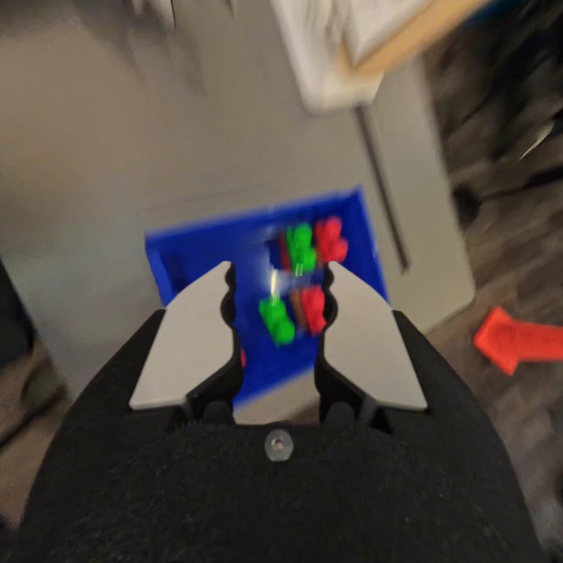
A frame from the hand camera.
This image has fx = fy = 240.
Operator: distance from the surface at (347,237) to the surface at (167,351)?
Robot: ~34.9cm
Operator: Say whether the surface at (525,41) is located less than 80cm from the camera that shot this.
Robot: no
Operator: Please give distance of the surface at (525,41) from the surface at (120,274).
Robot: ~231.5cm
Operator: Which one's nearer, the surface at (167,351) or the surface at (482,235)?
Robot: the surface at (167,351)
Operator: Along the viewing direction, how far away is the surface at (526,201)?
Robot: ~170.2cm
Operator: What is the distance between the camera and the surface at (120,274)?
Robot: ~33.2cm
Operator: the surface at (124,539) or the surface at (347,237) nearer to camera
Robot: the surface at (124,539)
